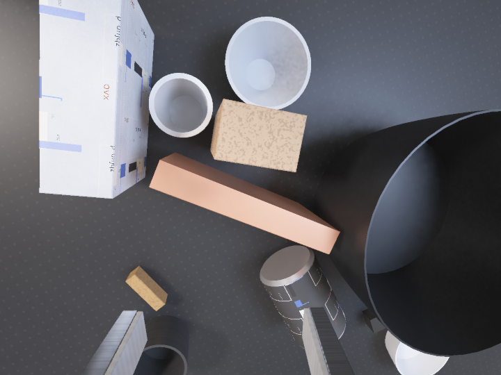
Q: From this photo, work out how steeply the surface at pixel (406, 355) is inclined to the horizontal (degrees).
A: 1 deg
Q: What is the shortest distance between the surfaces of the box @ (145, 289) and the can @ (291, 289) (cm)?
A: 12.2 centimetres
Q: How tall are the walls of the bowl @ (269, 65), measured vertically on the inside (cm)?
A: 4.4 centimetres
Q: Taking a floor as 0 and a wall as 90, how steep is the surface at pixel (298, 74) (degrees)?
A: 62 deg
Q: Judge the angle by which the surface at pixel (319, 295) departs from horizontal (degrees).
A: 26 deg
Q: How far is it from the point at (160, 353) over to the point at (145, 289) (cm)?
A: 10.9 centimetres
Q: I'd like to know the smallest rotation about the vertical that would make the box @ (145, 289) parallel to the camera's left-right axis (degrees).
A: 53 deg
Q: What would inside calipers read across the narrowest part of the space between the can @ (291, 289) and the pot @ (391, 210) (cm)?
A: 1.5 centimetres
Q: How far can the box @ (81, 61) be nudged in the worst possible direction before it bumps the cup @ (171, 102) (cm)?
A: 1.3 centimetres
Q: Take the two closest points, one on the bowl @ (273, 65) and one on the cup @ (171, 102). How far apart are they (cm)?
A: 2.6 centimetres
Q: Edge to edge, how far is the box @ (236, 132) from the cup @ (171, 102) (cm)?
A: 0.5 centimetres
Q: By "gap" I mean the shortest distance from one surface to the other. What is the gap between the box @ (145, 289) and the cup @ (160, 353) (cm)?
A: 2.2 centimetres
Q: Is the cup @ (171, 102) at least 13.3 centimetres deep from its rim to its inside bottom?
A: no
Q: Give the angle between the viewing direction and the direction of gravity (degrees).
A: 14 deg
